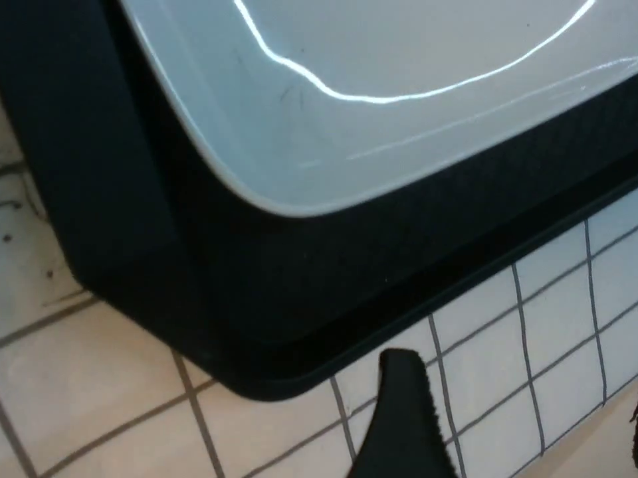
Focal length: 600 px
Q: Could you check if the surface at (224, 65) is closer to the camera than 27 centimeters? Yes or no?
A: yes
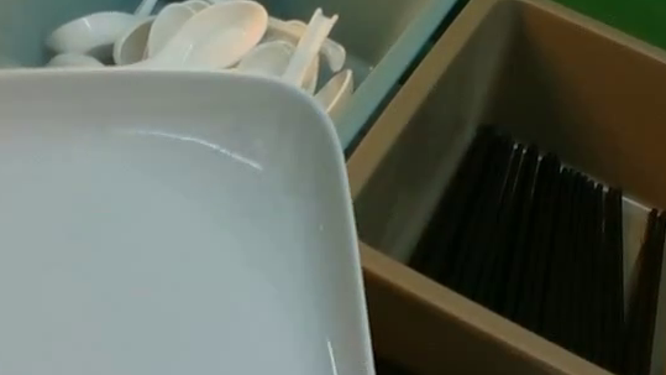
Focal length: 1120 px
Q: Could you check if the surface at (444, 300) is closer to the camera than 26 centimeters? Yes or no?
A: no
